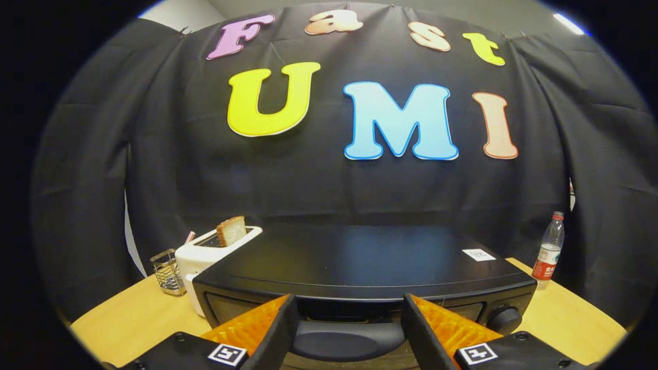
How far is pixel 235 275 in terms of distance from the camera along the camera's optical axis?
0.170 meters

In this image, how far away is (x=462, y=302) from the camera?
123mm

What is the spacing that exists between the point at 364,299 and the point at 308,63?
78.2cm

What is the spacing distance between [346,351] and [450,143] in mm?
692

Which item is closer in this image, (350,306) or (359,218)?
(350,306)

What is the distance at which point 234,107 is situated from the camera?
2.109ft

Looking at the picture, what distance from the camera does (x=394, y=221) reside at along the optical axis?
2.028 feet

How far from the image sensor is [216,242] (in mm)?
387

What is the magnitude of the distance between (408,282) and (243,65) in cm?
89.1

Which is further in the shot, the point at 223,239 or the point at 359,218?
the point at 359,218

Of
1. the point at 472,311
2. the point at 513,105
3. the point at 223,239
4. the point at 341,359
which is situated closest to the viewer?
the point at 341,359

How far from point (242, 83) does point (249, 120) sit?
0.616ft

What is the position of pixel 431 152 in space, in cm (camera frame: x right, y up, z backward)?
(30.5, 12.2, -61.7)

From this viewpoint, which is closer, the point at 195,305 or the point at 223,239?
the point at 195,305

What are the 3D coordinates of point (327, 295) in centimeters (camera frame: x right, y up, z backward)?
(-0.3, -9.0, -14.0)

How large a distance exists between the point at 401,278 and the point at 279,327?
11.3cm

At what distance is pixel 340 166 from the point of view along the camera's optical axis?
63.0cm

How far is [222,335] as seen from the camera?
2.87 inches

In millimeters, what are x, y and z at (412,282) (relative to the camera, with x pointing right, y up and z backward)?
(66, -89, -152)

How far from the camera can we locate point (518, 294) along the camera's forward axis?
0.376 feet

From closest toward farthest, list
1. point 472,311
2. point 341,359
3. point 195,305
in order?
point 341,359
point 472,311
point 195,305

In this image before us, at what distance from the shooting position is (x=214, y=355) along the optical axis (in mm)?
50

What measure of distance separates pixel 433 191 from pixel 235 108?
27.35 inches
